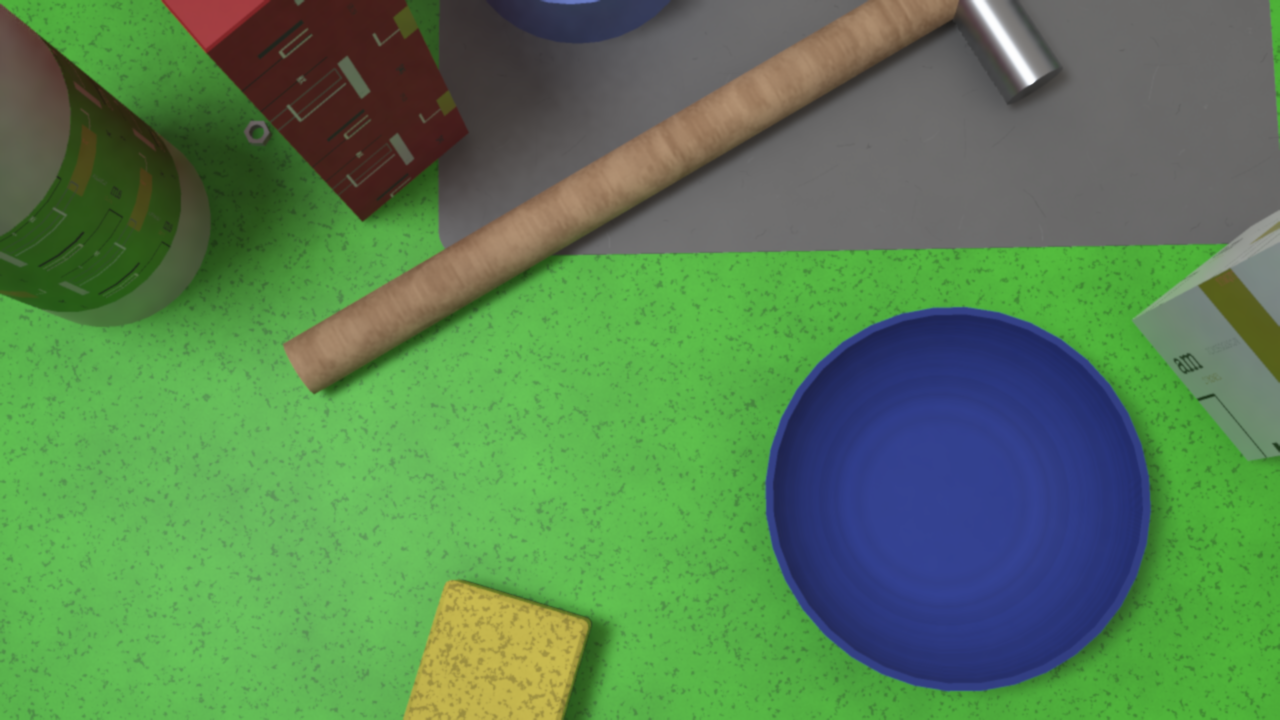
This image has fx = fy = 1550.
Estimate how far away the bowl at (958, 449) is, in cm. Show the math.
Actual size: about 14.8 cm
Edges: (958, 307), (958, 690)
Size in pixels = 690 - 307 = 383 px
Distance = focal length * actual size / size in pixels = 1550 * 14.8 / 383 = 59.9 cm
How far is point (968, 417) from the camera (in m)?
0.641
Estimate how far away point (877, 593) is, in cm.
62.8
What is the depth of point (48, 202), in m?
0.511
